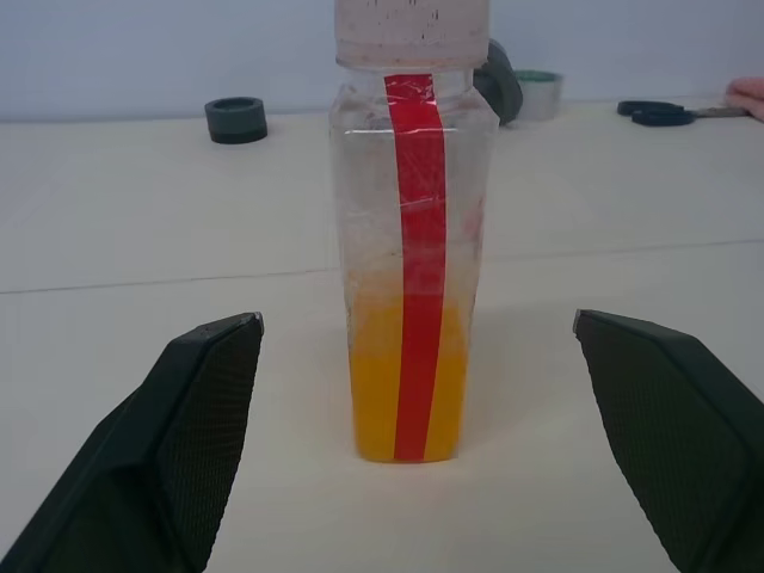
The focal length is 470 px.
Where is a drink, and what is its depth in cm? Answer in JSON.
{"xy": [380, 387], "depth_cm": 16.2}
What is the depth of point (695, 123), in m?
0.541
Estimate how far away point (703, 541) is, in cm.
6.5
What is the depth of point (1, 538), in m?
0.158
